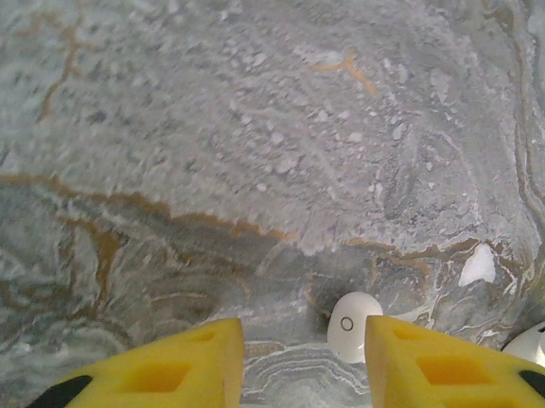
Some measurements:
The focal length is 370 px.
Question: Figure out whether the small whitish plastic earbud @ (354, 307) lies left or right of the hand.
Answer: right

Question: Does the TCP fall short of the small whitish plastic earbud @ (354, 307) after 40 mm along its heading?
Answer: Nope.

